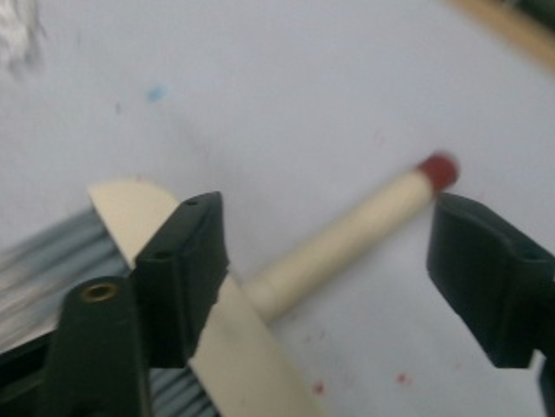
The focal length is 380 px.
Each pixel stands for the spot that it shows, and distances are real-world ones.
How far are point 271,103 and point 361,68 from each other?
79mm

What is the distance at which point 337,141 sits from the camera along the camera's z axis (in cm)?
23.0

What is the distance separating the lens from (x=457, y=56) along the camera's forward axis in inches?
11.63

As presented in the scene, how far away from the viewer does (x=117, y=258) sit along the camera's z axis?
174 mm

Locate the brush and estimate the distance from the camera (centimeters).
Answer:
[339, 240], 19.7 centimeters

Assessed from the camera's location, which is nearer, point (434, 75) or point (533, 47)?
point (434, 75)

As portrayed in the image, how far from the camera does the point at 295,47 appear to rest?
26.5 cm

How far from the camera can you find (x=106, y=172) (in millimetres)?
193

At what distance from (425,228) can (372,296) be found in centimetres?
5.6

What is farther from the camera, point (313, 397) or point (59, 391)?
point (313, 397)

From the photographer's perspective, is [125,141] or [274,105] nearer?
[125,141]

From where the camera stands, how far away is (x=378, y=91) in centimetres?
25.9

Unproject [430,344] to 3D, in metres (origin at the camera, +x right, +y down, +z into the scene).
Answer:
(0.075, 0.066, 0.179)

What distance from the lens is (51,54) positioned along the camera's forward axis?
224mm

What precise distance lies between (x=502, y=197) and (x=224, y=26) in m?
0.217

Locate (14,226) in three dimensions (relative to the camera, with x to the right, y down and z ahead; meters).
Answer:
(-0.116, 0.008, 0.173)

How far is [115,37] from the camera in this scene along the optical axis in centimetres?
23.9

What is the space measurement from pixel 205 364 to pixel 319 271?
67 mm
